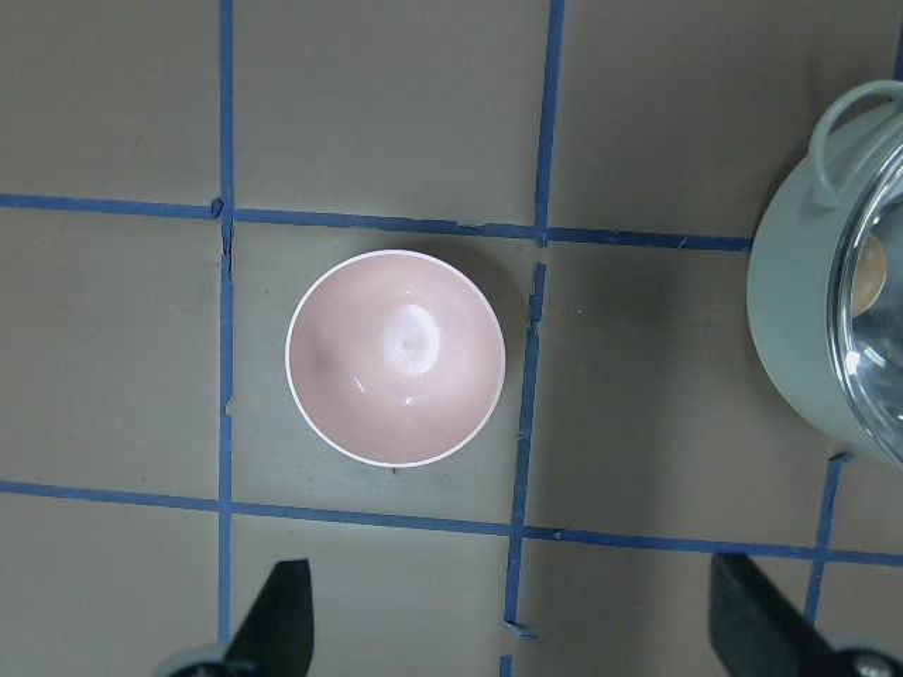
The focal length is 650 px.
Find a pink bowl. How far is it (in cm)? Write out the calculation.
Location: (397, 346)
Edges: (285, 358), (504, 358)
Apparent size = 504 - 285 = 219 px
Actual size ≈ 15.3 cm
Depth = focal length · actual size / apparent size = 650 · 15.3 / 219 = 45.4 cm
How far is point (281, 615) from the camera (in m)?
0.123
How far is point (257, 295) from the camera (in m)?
0.507
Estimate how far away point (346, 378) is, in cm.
50.2
